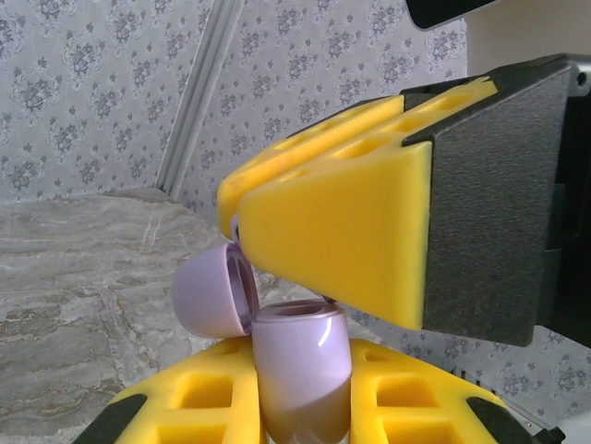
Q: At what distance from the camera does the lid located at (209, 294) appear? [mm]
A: 79 mm.
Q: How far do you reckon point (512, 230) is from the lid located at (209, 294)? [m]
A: 0.064 m.
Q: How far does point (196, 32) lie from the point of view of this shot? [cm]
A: 71.4 cm.
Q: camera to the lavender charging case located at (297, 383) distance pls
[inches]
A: 2.7 in.
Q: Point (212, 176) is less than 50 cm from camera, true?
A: No.
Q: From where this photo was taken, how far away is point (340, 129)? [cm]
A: 9.9 cm.
